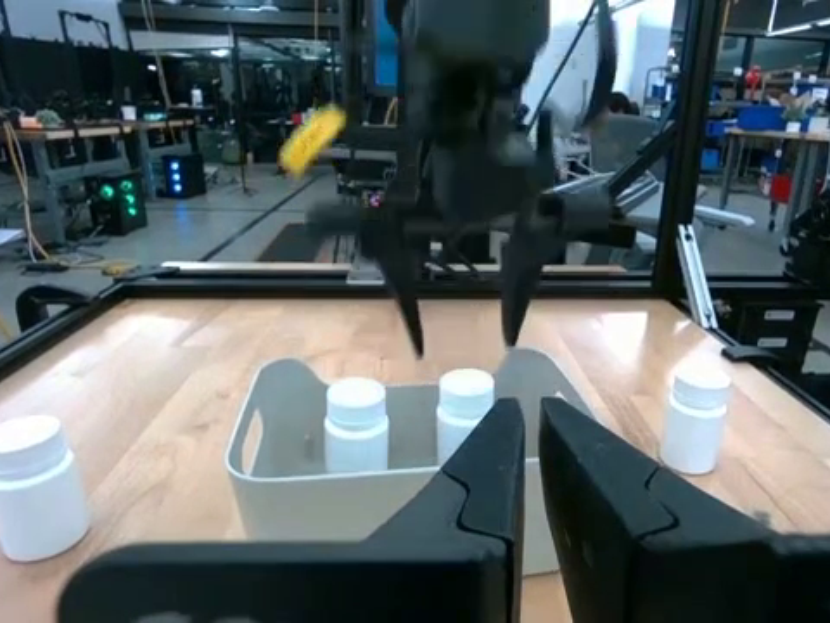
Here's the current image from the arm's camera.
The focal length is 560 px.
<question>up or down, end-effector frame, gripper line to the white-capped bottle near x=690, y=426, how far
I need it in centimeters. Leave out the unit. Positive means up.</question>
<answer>-15.1</answer>
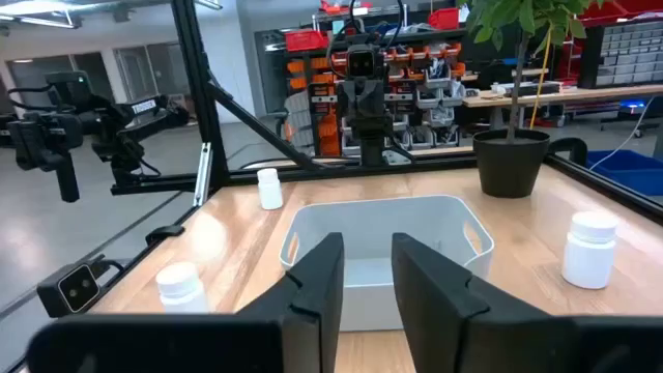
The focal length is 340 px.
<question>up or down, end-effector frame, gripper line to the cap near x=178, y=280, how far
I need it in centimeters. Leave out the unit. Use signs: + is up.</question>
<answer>-13.7</answer>
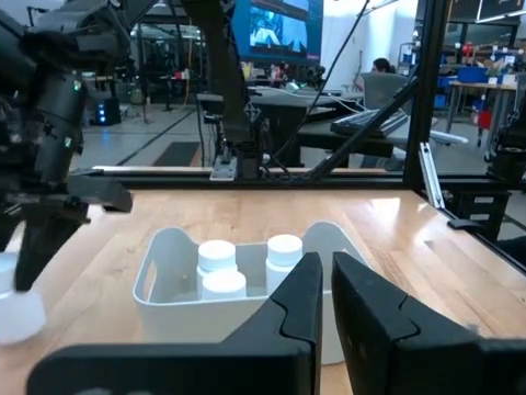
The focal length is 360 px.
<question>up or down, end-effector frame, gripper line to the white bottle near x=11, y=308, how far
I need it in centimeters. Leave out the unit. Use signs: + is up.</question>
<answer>-13.1</answer>
